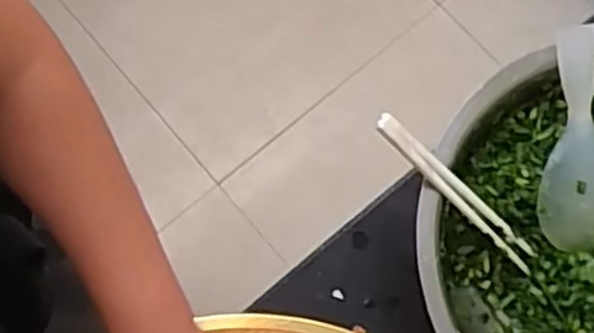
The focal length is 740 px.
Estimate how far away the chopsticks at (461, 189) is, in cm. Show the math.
Endpoints: (377, 124), (529, 269)
Physical size ≈ 16.1 cm
Size in pixels = sqrt((529 - 377)^2 + (269 - 124)^2) = 210 px
Depth = focal length * physical size / size in pixels = 740 * 16.1 / 210 = 56.7 cm
